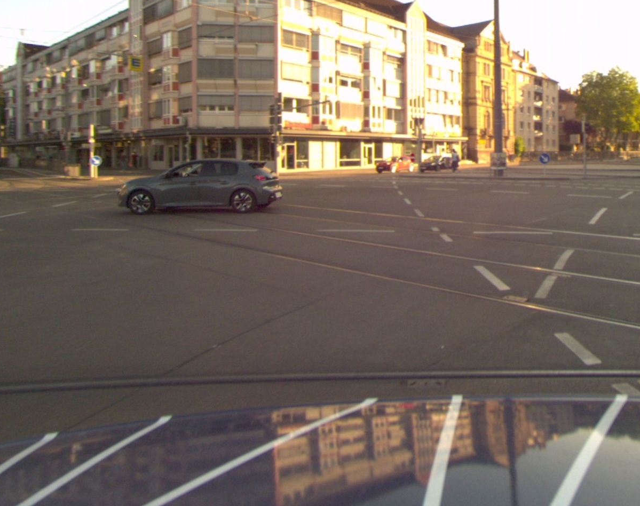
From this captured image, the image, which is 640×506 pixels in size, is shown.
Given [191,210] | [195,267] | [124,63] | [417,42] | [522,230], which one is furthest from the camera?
[124,63]

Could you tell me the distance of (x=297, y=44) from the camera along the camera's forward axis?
4324 cm

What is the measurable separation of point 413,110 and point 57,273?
165 feet

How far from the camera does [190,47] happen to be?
44.3 metres

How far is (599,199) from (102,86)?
60034mm

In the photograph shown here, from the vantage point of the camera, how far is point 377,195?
18290 mm

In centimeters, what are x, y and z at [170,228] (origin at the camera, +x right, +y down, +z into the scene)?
(-313, -66, 1234)

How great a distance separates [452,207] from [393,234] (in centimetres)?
460

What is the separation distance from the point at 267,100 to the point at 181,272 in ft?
122

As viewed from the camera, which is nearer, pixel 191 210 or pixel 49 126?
pixel 191 210

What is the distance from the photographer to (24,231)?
12787 mm

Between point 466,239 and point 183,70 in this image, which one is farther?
point 183,70

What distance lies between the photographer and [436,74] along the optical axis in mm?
56130

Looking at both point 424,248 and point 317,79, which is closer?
point 424,248

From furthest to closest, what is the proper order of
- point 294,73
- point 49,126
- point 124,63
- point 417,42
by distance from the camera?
point 49,126 → point 124,63 → point 417,42 → point 294,73

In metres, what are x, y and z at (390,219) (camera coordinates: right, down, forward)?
(1.78, -0.79, 12.19)

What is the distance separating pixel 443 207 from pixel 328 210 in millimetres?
3304

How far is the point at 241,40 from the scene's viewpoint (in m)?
41.8

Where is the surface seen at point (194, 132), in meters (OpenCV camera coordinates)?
(-9.88, -10.16, 43.62)

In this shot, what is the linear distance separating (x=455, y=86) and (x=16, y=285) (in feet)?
196

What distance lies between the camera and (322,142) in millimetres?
46612

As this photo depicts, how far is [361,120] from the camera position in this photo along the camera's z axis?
49409 mm

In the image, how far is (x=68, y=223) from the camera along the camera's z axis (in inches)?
548
